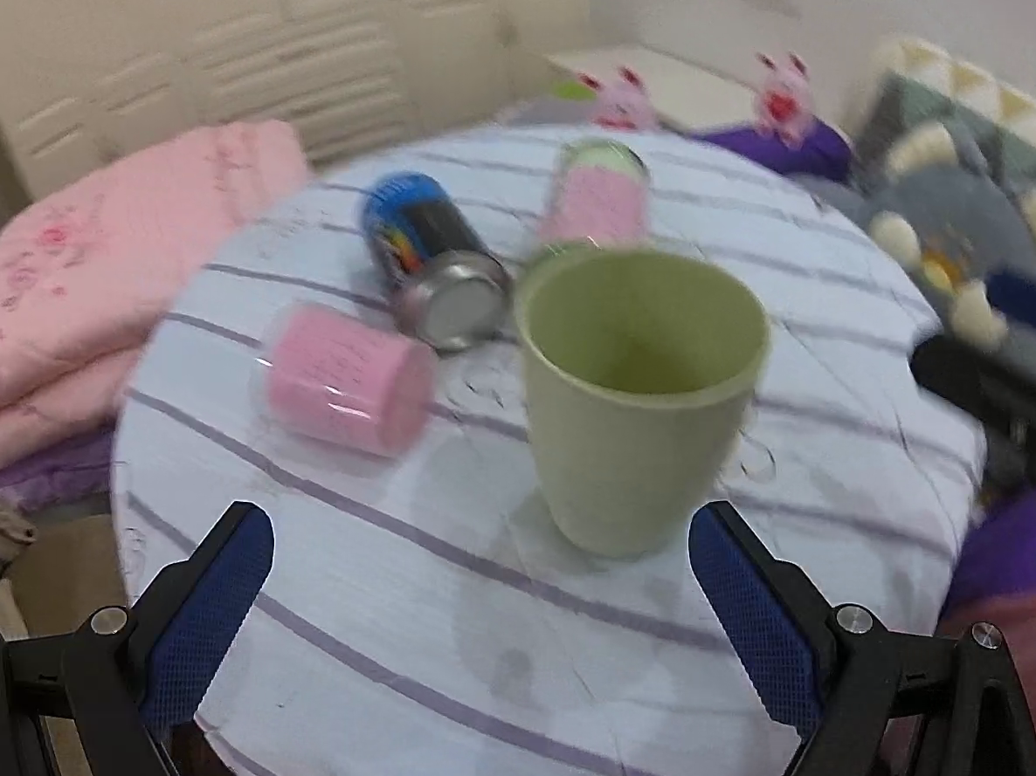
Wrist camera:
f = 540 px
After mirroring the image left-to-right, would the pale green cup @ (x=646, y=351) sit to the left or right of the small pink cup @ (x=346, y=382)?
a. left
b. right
a. left
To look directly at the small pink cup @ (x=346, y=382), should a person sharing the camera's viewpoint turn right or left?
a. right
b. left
b. left
